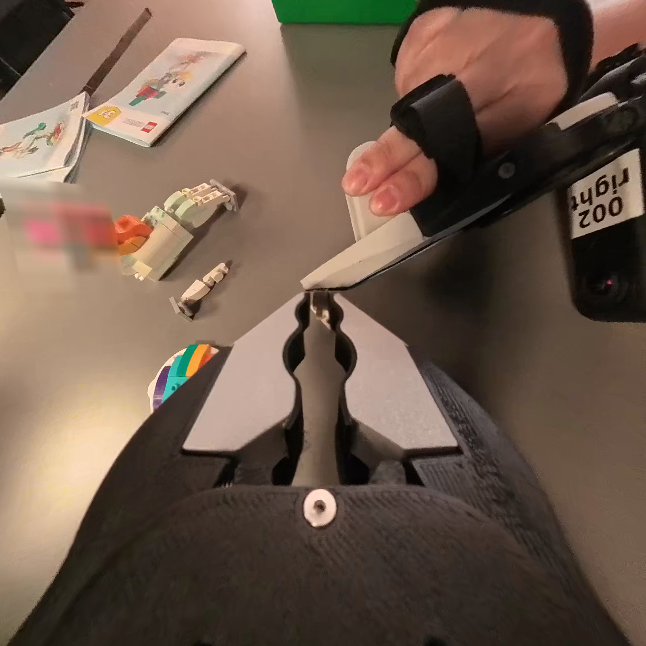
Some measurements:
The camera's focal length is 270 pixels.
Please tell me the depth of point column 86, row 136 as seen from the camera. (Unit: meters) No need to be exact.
0.32 m or so.
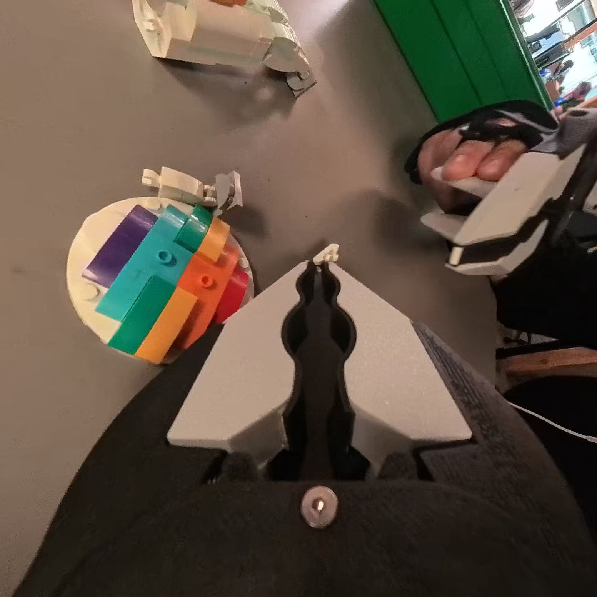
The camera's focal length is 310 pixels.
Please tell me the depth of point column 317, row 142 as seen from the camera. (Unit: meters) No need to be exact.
0.21 m or so.
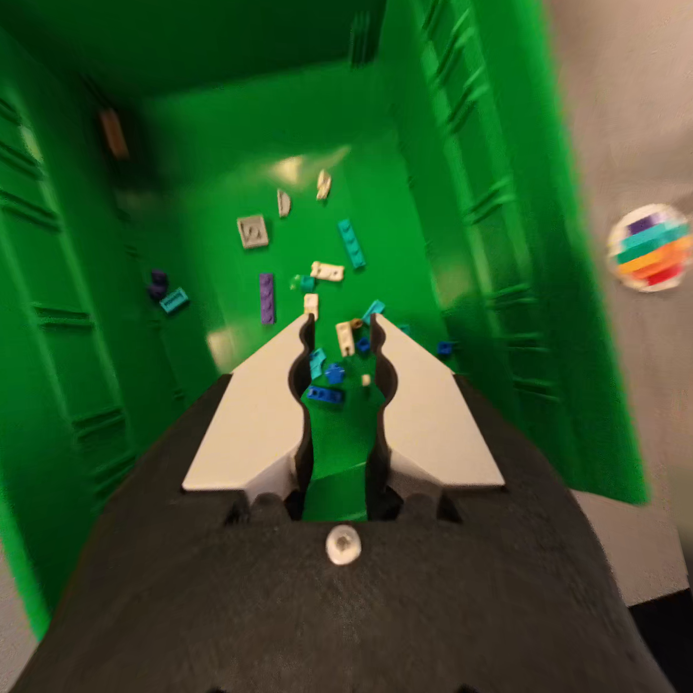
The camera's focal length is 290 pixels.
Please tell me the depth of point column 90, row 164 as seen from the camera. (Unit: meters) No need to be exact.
0.16 m or so.
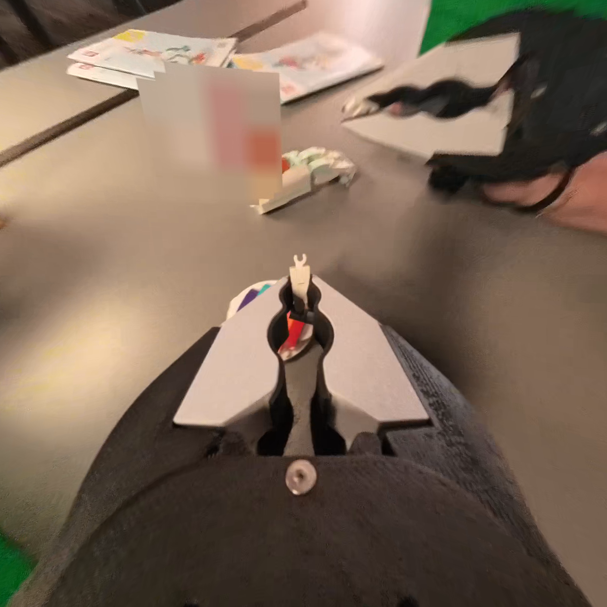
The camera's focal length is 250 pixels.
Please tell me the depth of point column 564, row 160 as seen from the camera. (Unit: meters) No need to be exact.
0.16 m or so.
